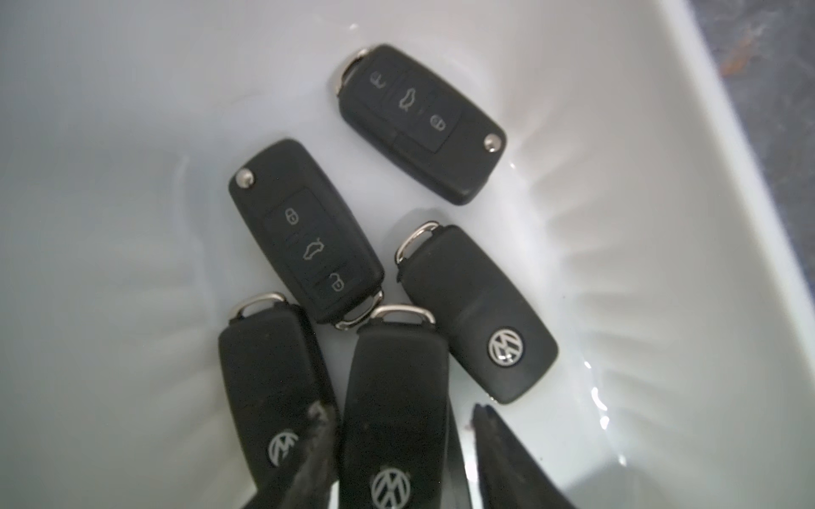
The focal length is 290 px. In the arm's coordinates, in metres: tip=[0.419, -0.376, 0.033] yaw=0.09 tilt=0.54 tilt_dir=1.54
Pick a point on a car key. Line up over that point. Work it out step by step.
Car key: at (392, 387)
Where the gripper would land: (404, 418)
Error right in the image ≈ -0.004 m
Error up in the image ≈ 0.011 m
Image right, in the arm's axes = (cos(yaw), sin(yaw)) = (cos(0.09), sin(0.09)) = (0.996, 0.090)
Image up, in the arm's axes = (-sin(yaw), cos(yaw)) = (-0.090, 0.996)
Move = error right · image right + error up · image up = -0.004 · (0.996, 0.090) + 0.011 · (-0.090, 0.996) = (-0.005, 0.011) m
Target = tip + move = (0.419, -0.376) + (-0.005, 0.011) = (0.414, -0.365) m
Length of the move = √((-0.005)² + 0.011²) = 0.012 m
Already lined up (within 0.02 m)? 0.012 < 0.02, so yes
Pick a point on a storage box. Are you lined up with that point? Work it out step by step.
Storage box: at (706, 186)
Where the gripper would land: (404, 418)
Error right in the image ≈ 0.068 m
Error up in the image ≈ 0.063 m
Image right, in the arm's axes = (cos(yaw), sin(yaw)) = (cos(0.09), sin(0.09)) = (0.996, 0.090)
Image up, in the arm's axes = (-sin(yaw), cos(yaw)) = (-0.090, 0.996)
Move = error right · image right + error up · image up = 0.068 · (0.996, 0.090) + 0.063 · (-0.090, 0.996) = (0.062, 0.069) m
Target = tip + move = (0.419, -0.376) + (0.062, 0.069) = (0.481, -0.307) m
Length of the move = √(0.062² + 0.069²) = 0.093 m
Lined up (within 0.02 m)? 0.093 ≥ 0.02, so no
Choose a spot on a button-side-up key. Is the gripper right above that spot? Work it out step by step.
Button-side-up key: at (304, 229)
Where the gripper would land: (404, 418)
Error right in the image ≈ -0.035 m
Error up in the image ≈ 0.060 m
Image right, in the arm's axes = (cos(yaw), sin(yaw)) = (cos(0.09), sin(0.09)) = (0.996, 0.090)
Image up, in the arm's axes = (-sin(yaw), cos(yaw)) = (-0.090, 0.996)
Move = error right · image right + error up · image up = -0.035 · (0.996, 0.090) + 0.060 · (-0.090, 0.996) = (-0.040, 0.057) m
Target = tip + move = (0.419, -0.376) + (-0.040, 0.057) = (0.379, -0.319) m
Length of the move = √((-0.040)² + 0.057²) = 0.070 m
Lined up (within 0.02 m)? 0.070 ≥ 0.02, so no
